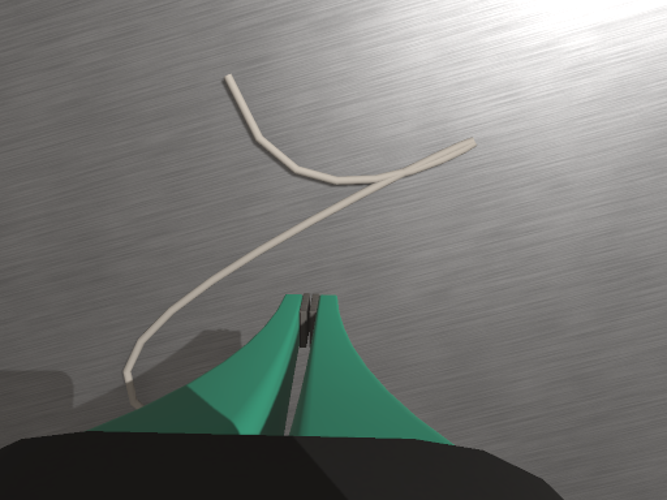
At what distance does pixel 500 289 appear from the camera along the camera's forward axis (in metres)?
0.242

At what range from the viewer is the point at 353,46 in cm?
21.6

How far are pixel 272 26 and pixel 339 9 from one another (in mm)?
28

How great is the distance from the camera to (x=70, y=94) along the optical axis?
221 millimetres

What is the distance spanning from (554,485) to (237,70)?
25.1cm

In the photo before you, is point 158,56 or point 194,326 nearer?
point 158,56

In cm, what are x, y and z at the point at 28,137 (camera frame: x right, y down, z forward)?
(-13.1, -4.8, 22.5)

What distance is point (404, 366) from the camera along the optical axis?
0.824ft

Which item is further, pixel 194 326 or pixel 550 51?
pixel 194 326

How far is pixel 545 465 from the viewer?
26.4 cm

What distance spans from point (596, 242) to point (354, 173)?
0.113m

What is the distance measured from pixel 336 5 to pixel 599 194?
0.457 ft

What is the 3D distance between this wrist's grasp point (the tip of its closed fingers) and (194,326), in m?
0.101

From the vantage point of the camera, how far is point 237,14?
0.213 meters

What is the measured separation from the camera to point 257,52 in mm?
217

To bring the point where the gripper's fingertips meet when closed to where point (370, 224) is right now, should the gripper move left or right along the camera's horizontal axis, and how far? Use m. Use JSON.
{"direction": "right", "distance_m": 0.024}

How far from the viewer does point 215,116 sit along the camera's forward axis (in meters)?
0.223

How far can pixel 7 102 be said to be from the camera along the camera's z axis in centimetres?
22.2

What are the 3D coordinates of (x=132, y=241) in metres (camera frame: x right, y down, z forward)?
(-0.091, -0.004, 0.236)

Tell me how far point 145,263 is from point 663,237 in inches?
9.23

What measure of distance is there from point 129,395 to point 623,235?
0.240 metres

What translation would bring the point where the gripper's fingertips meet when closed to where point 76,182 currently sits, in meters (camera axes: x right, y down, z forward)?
(-0.106, -0.048, 0.064)

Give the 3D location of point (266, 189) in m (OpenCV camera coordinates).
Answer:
(-0.029, -0.027, 0.231)
